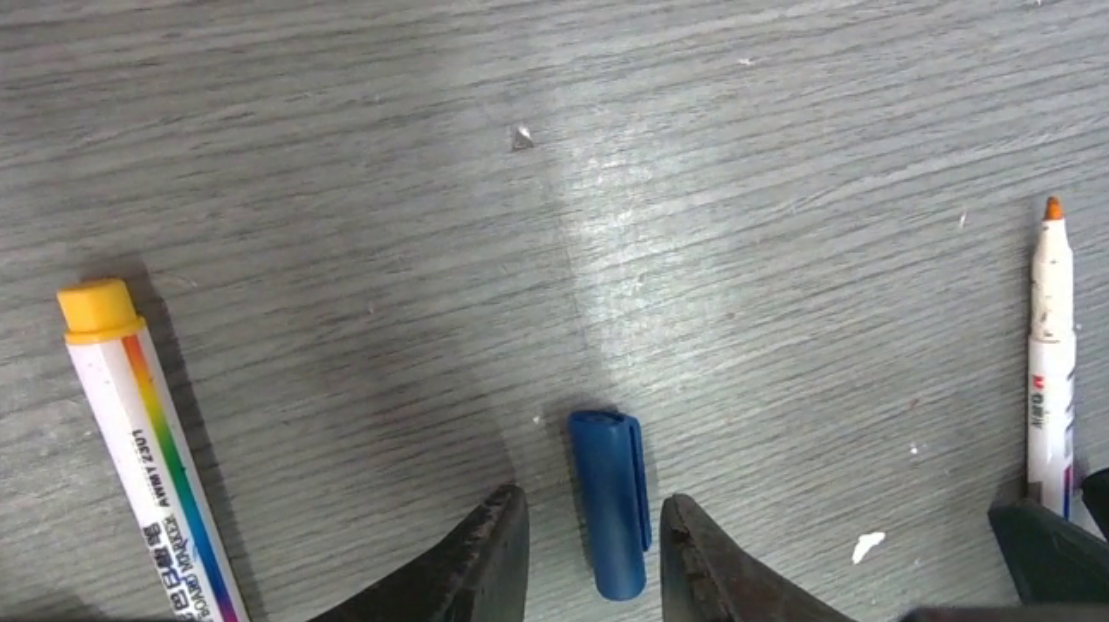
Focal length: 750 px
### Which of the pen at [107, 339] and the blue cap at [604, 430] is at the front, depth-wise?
Pretty sure it's the pen.

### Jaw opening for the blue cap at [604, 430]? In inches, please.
It's about 0.5 inches across.

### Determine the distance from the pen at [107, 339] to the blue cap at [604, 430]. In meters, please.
Estimated: 0.081 meters.

